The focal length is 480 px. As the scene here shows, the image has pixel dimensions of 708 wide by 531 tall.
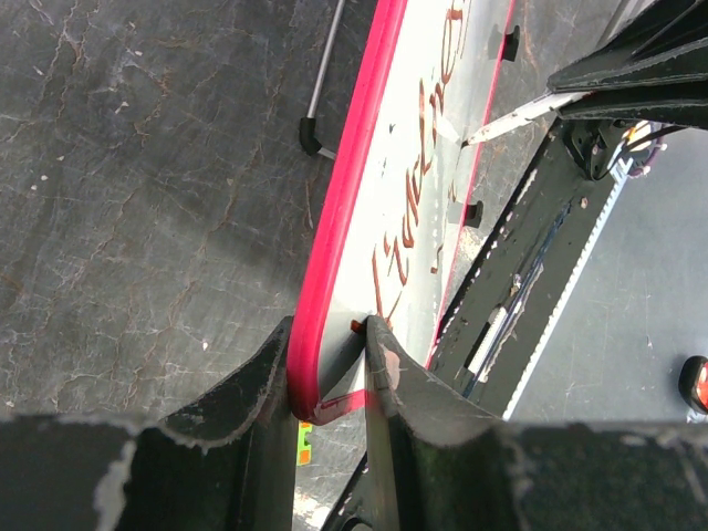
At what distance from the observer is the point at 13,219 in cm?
24.3

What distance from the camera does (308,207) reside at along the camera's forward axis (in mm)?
339

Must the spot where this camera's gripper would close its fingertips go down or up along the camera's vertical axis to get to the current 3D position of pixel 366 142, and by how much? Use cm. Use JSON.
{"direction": "up", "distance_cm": 4.7}

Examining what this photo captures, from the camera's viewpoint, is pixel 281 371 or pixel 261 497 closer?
pixel 261 497

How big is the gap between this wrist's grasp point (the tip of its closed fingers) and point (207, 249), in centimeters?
17.6

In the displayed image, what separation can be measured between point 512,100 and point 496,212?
0.108m

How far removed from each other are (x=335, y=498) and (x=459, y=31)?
32.6cm

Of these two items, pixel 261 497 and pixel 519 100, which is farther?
pixel 519 100

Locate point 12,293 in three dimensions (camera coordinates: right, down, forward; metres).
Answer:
(-0.180, 0.015, 0.244)

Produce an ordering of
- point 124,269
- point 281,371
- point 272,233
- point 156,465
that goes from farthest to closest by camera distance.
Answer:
1. point 272,233
2. point 124,269
3. point 281,371
4. point 156,465

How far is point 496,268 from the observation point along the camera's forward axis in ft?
1.477

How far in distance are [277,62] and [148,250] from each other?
0.151 m

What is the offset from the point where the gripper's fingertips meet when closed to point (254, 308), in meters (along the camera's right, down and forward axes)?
(-0.060, 0.010, 0.171)

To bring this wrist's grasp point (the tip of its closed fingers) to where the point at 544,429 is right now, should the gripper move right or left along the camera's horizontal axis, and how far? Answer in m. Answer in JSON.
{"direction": "right", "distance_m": 0.021}

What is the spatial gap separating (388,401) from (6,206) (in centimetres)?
25.0

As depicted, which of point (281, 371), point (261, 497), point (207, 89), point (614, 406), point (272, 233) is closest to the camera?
point (261, 497)

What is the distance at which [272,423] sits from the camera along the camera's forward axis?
0.087m

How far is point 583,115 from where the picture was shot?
0.828ft

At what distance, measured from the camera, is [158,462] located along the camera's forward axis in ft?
0.132

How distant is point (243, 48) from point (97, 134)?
0.109 meters

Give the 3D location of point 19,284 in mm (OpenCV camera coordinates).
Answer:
(-178, 10, 246)

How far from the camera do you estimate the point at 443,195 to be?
0.244m

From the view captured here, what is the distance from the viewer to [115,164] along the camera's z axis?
0.269m

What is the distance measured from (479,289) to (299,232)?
18.9 centimetres

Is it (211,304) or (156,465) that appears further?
(211,304)

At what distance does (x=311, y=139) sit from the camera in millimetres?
334

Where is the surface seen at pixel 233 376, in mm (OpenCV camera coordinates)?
(-24, 23, 96)
